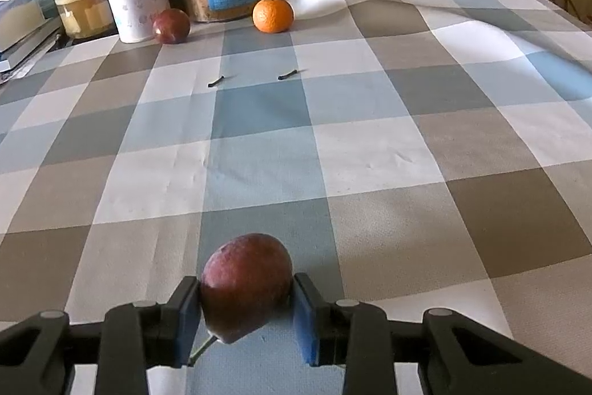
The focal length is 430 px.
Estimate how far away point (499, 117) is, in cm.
24.3
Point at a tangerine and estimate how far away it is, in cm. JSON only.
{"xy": [273, 15], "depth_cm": 37.8}
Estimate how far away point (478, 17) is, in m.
0.37
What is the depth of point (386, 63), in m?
0.32
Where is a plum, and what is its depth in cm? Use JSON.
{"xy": [245, 283], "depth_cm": 12.6}
